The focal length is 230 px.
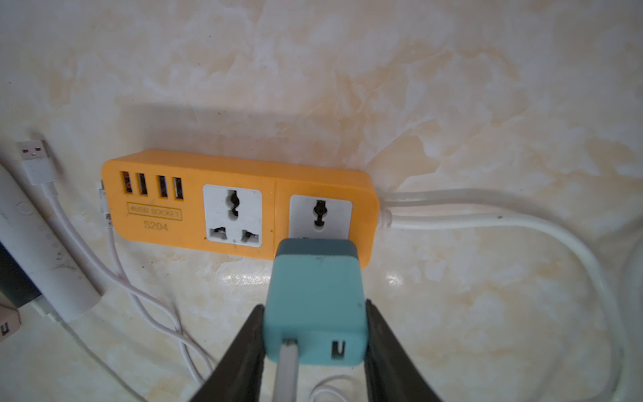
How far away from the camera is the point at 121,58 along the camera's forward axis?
0.447ft

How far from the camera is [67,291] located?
0.580ft

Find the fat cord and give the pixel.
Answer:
[487, 222]

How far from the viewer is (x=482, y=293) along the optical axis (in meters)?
0.161

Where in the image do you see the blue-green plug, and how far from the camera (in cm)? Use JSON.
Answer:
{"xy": [315, 278], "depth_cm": 9.4}

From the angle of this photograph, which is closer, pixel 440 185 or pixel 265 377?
pixel 440 185

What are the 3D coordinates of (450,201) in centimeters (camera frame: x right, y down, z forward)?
(8.7, 0.5, 14.3)

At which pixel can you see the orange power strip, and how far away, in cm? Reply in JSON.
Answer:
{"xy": [188, 229], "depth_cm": 13.2}

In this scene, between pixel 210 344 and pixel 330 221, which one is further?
pixel 210 344

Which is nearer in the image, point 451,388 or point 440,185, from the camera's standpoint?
point 440,185

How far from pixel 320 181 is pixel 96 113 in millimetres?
156

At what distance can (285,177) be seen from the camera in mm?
119

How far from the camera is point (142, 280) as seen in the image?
187 millimetres

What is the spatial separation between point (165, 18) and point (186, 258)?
15.0 cm

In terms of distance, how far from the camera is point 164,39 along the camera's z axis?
0.131 metres

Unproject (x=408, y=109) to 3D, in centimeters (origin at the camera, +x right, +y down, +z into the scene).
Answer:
(5.5, -4.5, 13.0)

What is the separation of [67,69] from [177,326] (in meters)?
0.192

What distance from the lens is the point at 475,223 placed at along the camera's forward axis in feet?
0.467

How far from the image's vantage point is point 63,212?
164 millimetres

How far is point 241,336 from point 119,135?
0.153 metres
